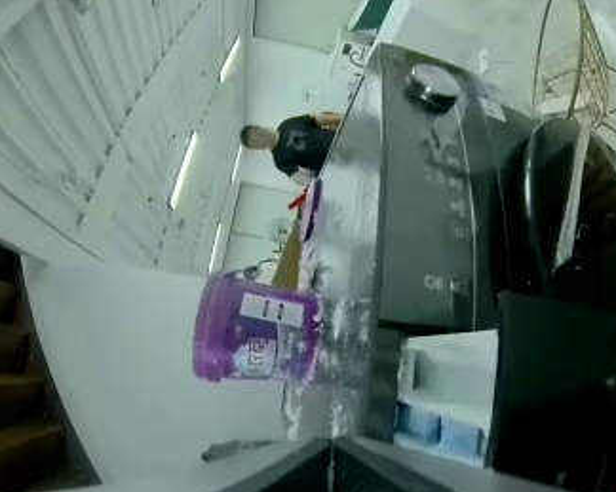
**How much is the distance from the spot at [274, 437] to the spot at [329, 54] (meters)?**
5.94 m

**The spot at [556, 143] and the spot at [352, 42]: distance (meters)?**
5.60 m

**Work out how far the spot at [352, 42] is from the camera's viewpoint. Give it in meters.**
4.63 m

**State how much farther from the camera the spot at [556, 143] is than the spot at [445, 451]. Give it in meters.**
0.10 m

